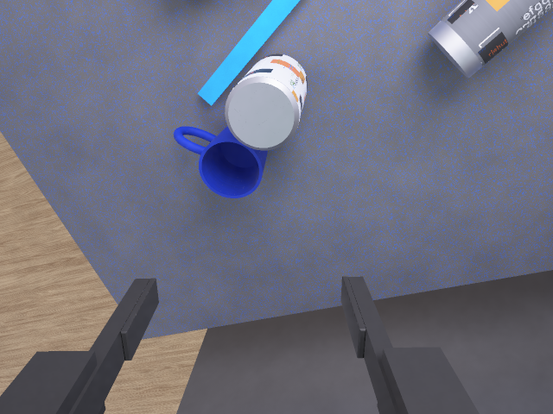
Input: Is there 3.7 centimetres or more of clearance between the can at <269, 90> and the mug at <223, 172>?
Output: no
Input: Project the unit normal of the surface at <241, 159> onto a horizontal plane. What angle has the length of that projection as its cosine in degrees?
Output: 90
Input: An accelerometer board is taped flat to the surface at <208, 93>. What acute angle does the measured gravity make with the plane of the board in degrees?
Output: 90
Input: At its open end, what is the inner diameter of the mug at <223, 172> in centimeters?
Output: 6.4
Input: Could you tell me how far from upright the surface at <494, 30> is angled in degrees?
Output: 85
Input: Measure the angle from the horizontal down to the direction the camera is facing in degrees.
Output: 60
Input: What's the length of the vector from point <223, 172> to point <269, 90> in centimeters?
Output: 16.8
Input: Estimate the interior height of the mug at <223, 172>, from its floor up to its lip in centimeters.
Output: 6.8
